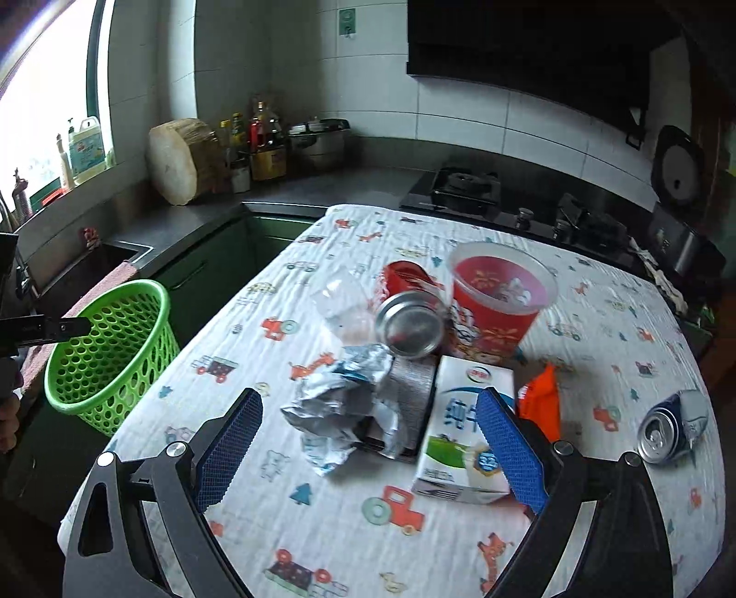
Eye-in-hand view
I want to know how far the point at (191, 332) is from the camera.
That's 64.9 centimetres.

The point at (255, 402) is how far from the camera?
It's roughly 10.0 centimetres from the lens.

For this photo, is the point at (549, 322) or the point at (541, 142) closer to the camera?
It looks like the point at (549, 322) is nearer.

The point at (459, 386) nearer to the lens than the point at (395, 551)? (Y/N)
N

